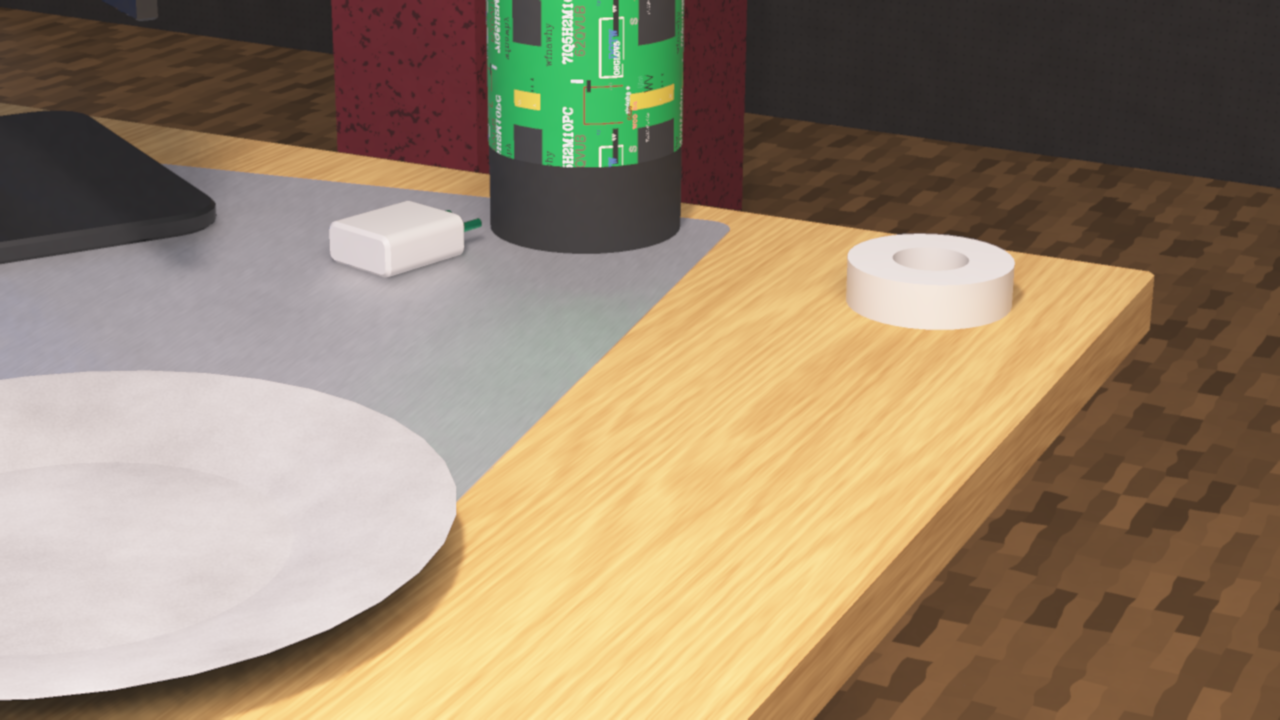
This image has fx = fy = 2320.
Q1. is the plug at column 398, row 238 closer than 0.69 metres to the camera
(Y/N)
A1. N

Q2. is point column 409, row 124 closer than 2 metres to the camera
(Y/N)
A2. N

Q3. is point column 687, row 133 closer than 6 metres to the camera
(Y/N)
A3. Y

